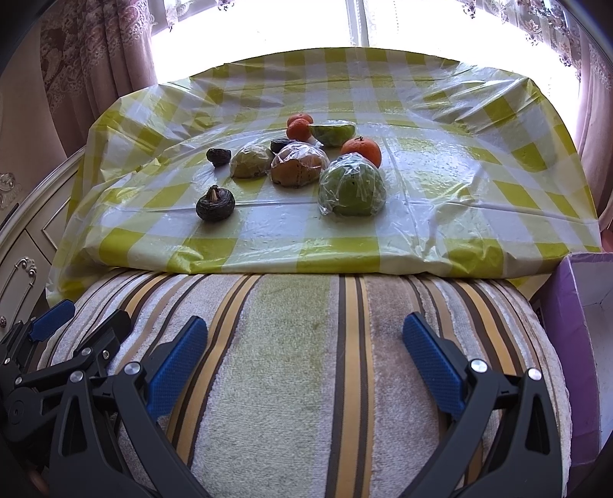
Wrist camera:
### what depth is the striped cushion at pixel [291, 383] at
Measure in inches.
Maybe 3.8 in.

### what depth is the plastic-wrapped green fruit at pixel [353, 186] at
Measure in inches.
Maybe 7.2 in.

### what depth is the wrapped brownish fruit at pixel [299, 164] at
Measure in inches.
Maybe 8.9 in.

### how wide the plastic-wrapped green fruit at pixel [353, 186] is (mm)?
The plastic-wrapped green fruit at pixel [353, 186]: about 57 mm.

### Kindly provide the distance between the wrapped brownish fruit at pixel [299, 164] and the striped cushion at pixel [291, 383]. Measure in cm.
My estimate is 19.8 cm.

